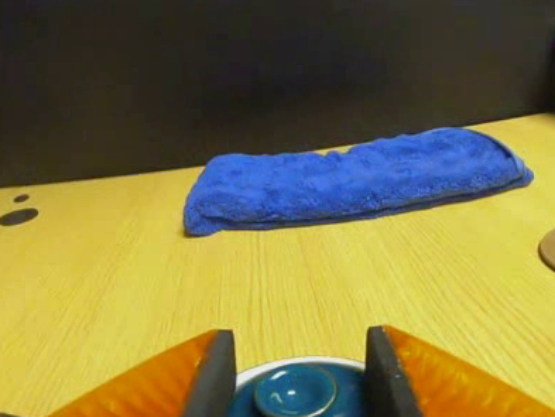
Query: Please estimate how far the spot at [222, 269] lies from the spot at [266, 194].
1: 0.027 metres
2: 0.054 metres
3: 0.111 metres
Result: 3
Query: For the spot at [205, 75] and the spot at [211, 242], which is farther from the camera?
1: the spot at [205, 75]
2: the spot at [211, 242]
Result: 1
Query: Does the spot at [266, 194] appear deeper in the image than the spot at [164, 356]?
1: Yes
2: No
Result: 1
Query: Guess how far the spot at [86, 250] is from the lens.
1: 0.421 metres
2: 0.134 metres
3: 0.076 metres
4: 0.238 metres
Result: 1
